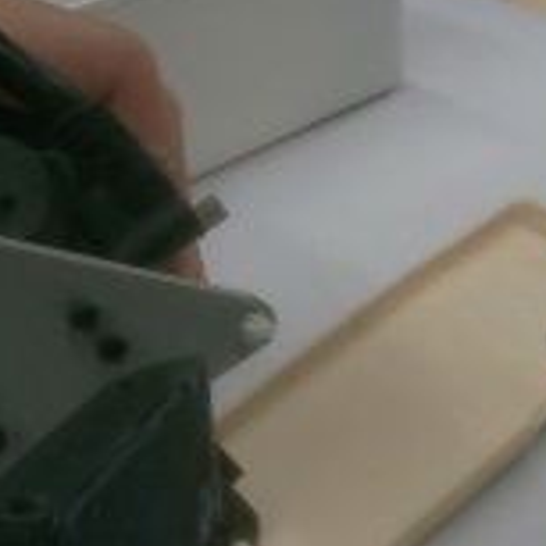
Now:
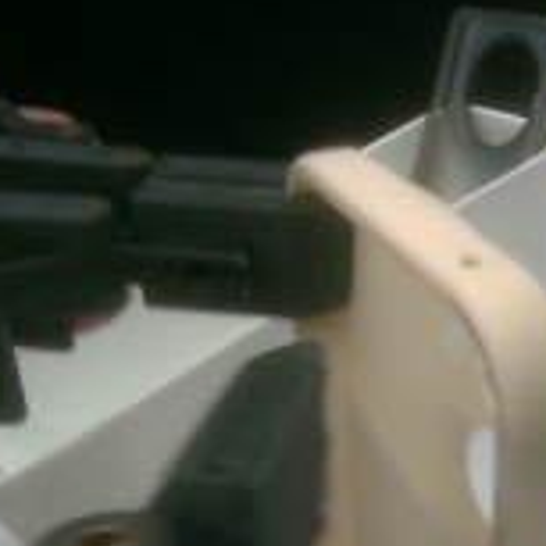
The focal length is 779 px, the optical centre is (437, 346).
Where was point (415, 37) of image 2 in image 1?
out of view
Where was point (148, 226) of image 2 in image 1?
out of view
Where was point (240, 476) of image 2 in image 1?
on the gripper
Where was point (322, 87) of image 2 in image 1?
out of view
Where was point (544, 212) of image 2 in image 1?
out of view
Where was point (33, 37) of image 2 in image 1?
out of view
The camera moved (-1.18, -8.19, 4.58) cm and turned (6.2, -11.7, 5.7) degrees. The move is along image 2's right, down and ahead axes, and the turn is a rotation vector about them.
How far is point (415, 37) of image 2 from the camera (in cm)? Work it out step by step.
Same point in image 1: out of view, so can't triangulate
Depth by eye ≈ 108.8 cm
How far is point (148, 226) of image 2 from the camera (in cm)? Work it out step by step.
Same point in image 1: out of view, so can't triangulate
Depth by eye ≈ 14.2 cm
